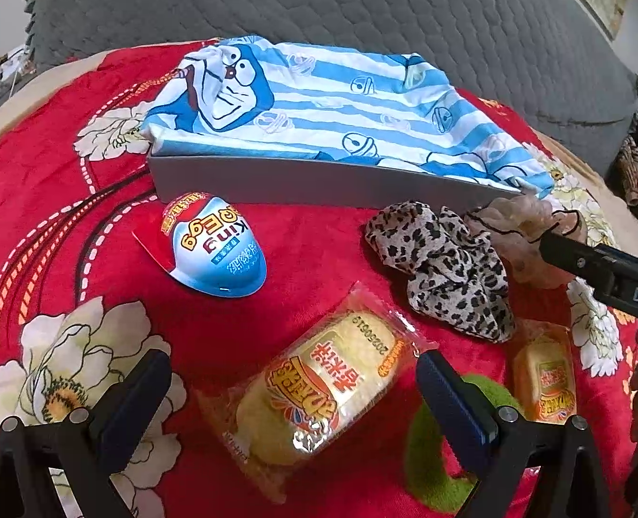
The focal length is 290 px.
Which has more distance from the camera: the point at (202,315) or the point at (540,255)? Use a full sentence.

Looking at the point at (540,255) and the point at (202,315), the one further back is the point at (540,255).

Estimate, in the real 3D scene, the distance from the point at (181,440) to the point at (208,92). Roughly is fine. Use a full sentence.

The real-world distance between the point at (181,440) and the point at (208,92) is approximately 27 centimetres.

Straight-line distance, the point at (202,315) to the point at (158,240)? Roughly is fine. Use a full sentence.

The distance from the point at (202,315) to the point at (158,240) is 4 centimetres.

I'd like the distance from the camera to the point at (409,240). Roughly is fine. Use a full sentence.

The range from the camera to the point at (409,240) is 15 centimetres.

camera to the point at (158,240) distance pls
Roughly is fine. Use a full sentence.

From the viewpoint of this photo, the point at (158,240) is 13 centimetres away.

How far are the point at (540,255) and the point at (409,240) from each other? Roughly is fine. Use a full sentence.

Measured point to point, the point at (540,255) and the point at (409,240) are 11 centimetres apart.

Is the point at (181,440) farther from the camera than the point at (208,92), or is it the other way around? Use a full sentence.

When the point at (181,440) and the point at (208,92) are compared by camera distance, the farther is the point at (208,92).

